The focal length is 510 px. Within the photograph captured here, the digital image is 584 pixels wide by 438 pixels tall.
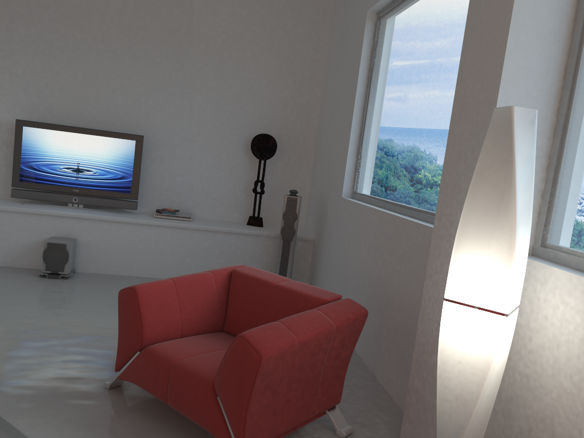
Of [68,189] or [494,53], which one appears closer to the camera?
[494,53]

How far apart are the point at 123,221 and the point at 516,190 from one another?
15.0 ft

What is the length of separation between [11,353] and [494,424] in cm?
297

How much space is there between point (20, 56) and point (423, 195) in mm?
4824

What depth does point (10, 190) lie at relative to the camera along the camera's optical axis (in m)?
5.87

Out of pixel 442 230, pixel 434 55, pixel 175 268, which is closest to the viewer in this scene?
pixel 442 230

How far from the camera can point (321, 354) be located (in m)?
2.65

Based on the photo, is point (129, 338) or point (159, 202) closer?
point (129, 338)

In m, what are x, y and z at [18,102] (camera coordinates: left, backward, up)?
(3.11, -5.76, 1.32)

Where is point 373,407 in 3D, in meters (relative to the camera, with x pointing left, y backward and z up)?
(-0.52, -3.24, -1.21)

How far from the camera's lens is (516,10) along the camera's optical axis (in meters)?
2.16

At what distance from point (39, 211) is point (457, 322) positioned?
15.7 ft

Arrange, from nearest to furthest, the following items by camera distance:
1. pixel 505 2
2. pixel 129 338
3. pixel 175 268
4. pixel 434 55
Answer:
pixel 505 2 < pixel 129 338 < pixel 434 55 < pixel 175 268

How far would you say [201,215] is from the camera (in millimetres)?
6305

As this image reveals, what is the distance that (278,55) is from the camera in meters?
6.21

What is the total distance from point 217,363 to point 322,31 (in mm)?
4813

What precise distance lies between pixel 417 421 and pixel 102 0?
18.1ft

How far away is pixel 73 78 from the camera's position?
583 centimetres

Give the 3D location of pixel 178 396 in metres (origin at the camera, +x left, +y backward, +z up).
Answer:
(0.57, -2.54, -0.89)

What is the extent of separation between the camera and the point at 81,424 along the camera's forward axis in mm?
2639

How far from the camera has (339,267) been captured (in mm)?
4878

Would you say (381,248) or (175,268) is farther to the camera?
(175,268)

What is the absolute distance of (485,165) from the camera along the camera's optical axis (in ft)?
6.04
